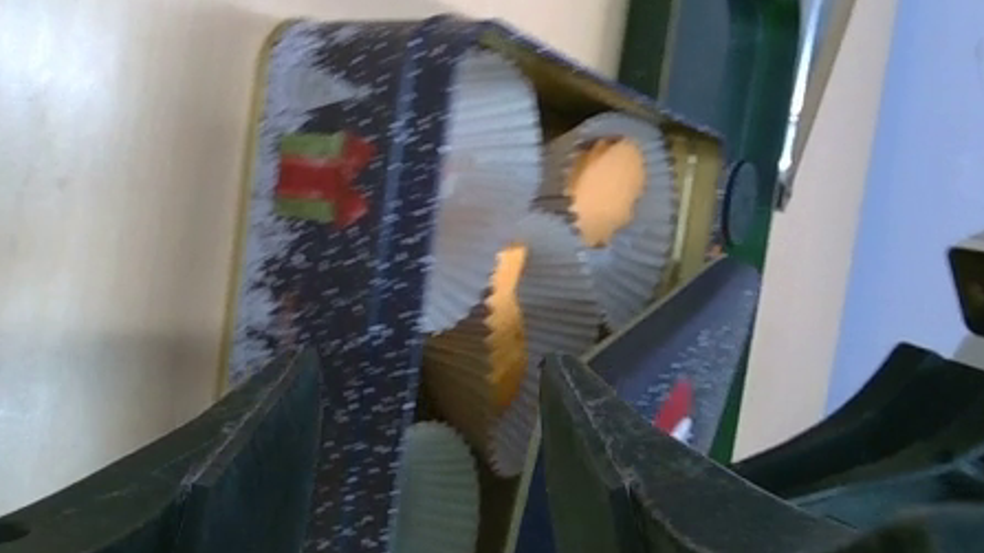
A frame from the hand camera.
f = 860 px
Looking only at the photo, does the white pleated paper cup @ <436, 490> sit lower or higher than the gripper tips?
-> lower
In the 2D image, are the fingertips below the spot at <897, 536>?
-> no
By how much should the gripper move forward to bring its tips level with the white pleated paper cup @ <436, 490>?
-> 0.009 meters
